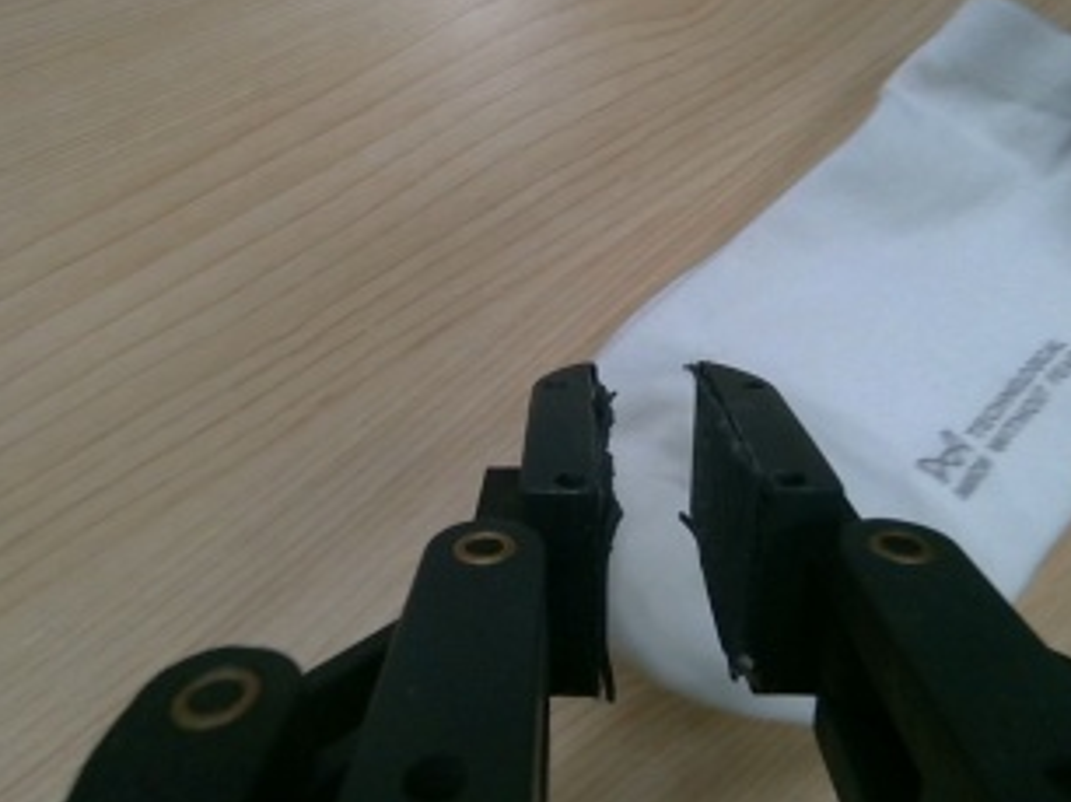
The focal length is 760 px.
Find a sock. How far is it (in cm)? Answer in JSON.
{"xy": [981, 278], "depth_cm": 16.4}
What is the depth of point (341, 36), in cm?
20.0
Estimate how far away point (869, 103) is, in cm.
19.2
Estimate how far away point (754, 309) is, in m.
0.158
